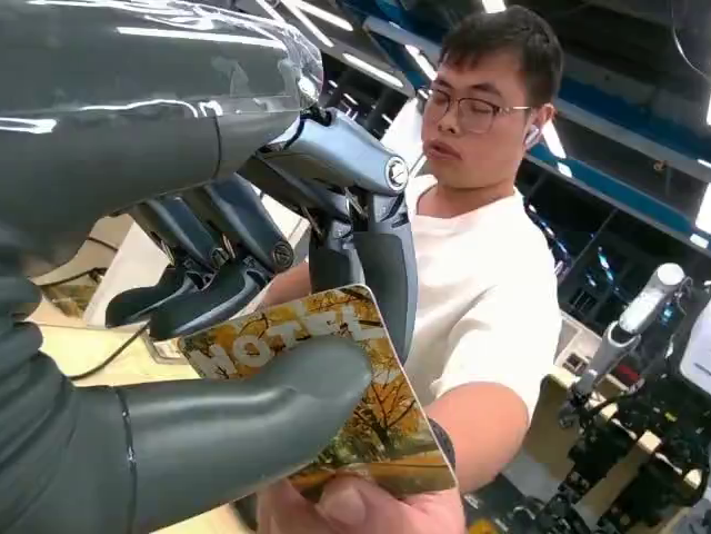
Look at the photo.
Need depth of the point at 696,438 from the camera. I need it in m.
It's roughly 1.63 m from the lens.
Compare the depth of the point at 583,414 and the point at 88,379; which is closer to the camera?
the point at 88,379
Which is nearer to the camera, would you say: the point at 706,327 or the point at 107,345?
The closer one is the point at 107,345.
